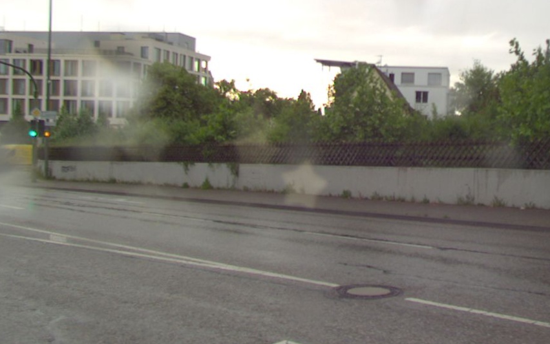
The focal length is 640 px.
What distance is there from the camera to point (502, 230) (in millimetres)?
12444

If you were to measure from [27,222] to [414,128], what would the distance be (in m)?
11.9

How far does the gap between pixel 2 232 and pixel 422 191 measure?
9875mm

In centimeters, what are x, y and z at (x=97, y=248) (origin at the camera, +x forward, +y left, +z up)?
(1076, 274, -116)

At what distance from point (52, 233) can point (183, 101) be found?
55238mm

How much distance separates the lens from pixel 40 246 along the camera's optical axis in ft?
36.9

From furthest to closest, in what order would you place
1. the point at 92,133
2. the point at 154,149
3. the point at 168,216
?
the point at 92,133
the point at 154,149
the point at 168,216

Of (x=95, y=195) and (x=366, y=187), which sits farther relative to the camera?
(x=95, y=195)

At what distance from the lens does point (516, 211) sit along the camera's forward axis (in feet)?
48.7

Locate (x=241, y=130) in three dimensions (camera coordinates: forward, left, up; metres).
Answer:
(26.04, 1.26, 1.63)

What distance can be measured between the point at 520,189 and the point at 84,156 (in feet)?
79.1

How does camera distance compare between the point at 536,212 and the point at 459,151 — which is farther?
the point at 459,151

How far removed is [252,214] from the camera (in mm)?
17358

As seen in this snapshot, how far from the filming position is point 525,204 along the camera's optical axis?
14748 mm

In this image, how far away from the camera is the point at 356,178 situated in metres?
18.9

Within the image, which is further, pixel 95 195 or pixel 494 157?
pixel 95 195

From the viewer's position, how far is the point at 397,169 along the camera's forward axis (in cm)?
1807

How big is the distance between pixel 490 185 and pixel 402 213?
230 cm

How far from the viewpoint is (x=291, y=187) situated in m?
21.2

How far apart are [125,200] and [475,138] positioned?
12902mm

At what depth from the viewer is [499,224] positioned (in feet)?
41.8

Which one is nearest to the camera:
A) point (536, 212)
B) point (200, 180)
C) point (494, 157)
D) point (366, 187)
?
point (536, 212)

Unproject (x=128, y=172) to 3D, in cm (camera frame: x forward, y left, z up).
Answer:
(2959, 628, 1)
